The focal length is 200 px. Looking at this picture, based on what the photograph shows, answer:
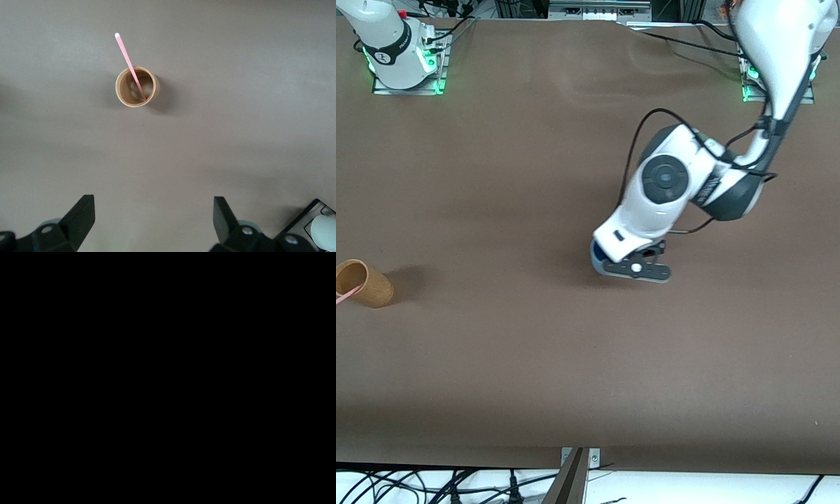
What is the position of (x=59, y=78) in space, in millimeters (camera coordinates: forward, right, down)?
(535, -291, -130)

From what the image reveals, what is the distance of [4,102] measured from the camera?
552 millimetres

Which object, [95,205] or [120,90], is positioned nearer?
[120,90]

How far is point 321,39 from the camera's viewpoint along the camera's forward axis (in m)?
0.497

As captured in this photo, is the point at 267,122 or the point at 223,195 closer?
the point at 267,122

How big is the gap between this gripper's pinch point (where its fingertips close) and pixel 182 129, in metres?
0.393

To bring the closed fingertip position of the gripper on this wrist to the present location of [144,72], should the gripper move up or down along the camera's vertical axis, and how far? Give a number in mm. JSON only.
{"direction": "up", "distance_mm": 175}

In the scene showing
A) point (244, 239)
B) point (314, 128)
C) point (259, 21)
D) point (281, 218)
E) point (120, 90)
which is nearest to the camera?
point (244, 239)

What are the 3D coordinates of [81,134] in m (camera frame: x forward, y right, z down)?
(0.563, -0.243, 0.022)

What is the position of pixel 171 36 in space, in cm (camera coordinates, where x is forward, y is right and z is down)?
(50.7, 0.5, -22.6)

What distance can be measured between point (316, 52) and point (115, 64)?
0.510 meters

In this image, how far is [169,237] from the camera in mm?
615

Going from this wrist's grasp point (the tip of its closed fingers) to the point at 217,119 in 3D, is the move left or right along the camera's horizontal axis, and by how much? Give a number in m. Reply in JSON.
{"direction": "right", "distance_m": 0.140}

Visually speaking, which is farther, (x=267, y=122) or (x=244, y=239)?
(x=267, y=122)

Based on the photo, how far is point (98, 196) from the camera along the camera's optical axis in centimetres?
59.7

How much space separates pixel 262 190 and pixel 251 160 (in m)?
0.100

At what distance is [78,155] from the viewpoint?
1.885 feet

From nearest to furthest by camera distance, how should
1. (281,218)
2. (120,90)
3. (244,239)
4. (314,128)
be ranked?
(244,239)
(120,90)
(314,128)
(281,218)

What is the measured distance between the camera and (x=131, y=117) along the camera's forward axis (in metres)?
0.549

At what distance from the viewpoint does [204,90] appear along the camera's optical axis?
529mm

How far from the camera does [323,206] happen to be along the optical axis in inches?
22.67

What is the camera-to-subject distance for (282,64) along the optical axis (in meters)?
0.511

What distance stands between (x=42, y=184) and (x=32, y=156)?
90 mm

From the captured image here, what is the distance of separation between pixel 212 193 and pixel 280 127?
262 millimetres

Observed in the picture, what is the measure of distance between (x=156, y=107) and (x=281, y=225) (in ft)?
1.659

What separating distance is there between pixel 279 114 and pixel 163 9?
400 mm

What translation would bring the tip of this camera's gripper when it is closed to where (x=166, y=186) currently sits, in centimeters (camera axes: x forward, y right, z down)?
(42.0, 0.2, 11.2)
